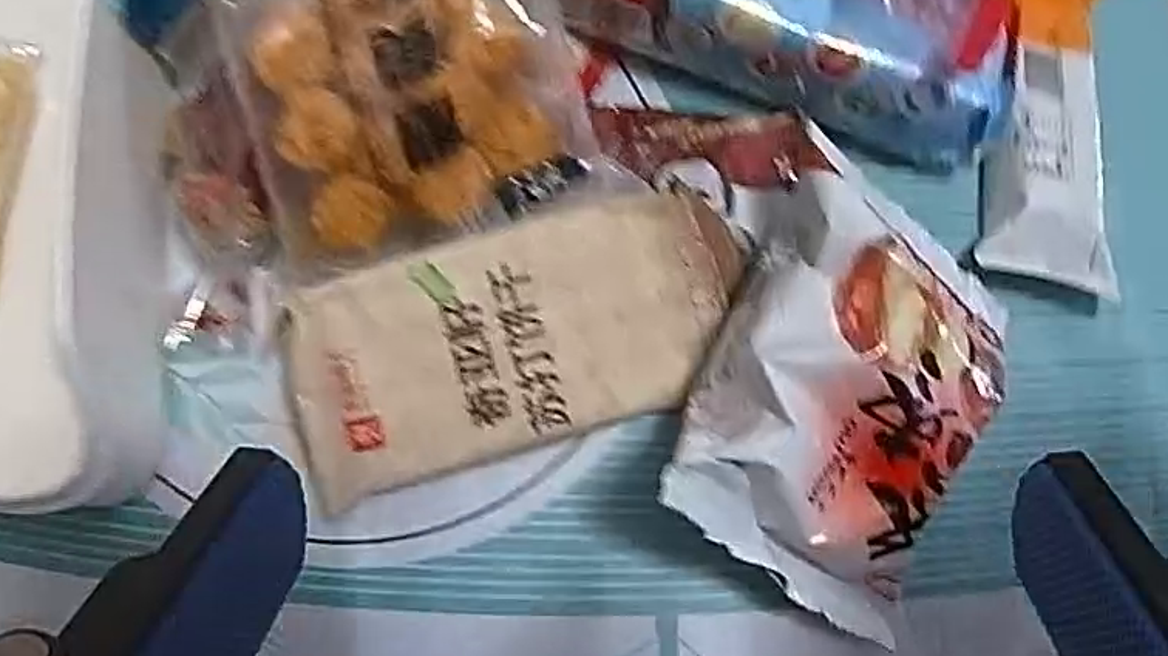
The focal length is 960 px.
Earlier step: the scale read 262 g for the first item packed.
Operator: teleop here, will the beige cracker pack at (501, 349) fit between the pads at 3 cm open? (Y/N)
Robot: N.
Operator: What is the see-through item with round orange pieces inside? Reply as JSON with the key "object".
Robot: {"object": "clear plastic bag of round orange snacks"}
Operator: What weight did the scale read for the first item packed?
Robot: 262 g
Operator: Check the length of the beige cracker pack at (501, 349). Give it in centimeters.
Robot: About 13.1 cm.
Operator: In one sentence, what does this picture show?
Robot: Two dark gripper fingers reach toward an assortment of packaged snacks lying on a teal and white patterned surface, with a white container at the left.
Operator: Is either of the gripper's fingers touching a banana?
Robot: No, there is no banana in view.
